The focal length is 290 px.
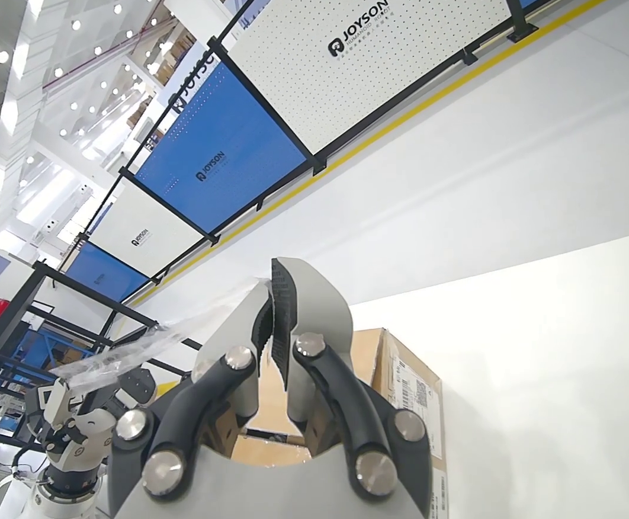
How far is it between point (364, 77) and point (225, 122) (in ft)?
3.62

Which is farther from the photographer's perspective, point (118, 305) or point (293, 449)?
point (118, 305)

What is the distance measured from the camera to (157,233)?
3.12 m

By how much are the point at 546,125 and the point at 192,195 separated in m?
2.72

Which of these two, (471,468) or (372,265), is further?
(372,265)

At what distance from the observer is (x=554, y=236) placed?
0.99m

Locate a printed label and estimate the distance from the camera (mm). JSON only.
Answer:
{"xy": [415, 391], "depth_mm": 316}

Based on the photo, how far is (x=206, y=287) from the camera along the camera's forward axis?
263.4 centimetres

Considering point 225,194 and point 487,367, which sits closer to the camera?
point 487,367

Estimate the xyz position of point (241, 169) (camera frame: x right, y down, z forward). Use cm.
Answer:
(-68.9, -79.3, 257.0)

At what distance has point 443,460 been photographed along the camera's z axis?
32.9 centimetres

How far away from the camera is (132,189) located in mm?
2742

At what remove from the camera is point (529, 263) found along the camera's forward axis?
0.41m

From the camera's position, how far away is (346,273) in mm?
1536

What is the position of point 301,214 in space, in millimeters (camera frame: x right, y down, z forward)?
(-127, -321, 2252)

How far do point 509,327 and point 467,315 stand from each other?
5.4cm

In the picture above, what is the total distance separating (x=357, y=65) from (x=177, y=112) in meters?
1.47

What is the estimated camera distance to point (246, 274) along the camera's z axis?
227.2cm
